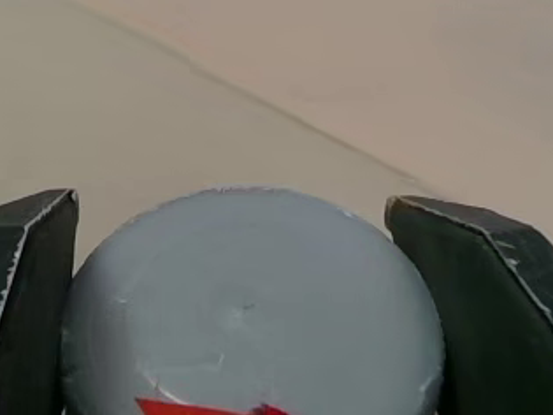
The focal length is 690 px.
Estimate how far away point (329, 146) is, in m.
0.392
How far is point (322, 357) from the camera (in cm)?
7.7
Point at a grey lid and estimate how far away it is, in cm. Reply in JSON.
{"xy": [243, 299], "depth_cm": 8.4}
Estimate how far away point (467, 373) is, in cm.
7.7
